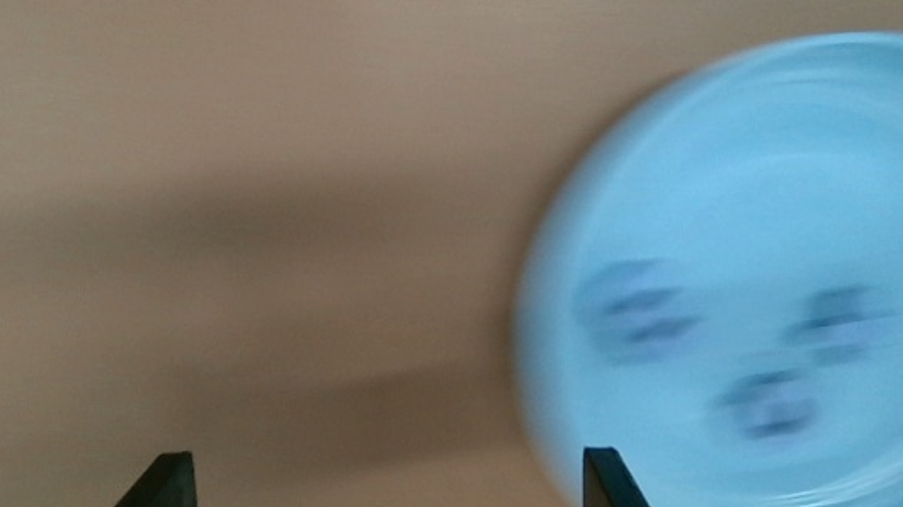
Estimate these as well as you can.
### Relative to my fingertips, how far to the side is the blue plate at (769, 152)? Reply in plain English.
The left/right displacement of the blue plate at (769, 152) relative to the tool tip is 128 mm right.

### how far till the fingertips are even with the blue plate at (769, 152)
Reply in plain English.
The blue plate at (769, 152) lies ahead of the gripper tips, along the gripper axis, by 71 mm.

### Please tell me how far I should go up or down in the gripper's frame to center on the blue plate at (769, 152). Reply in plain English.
Aligning the fingers with the blue plate at (769, 152), as seen in the wrist camera, takes a vertical move of 76 mm up.

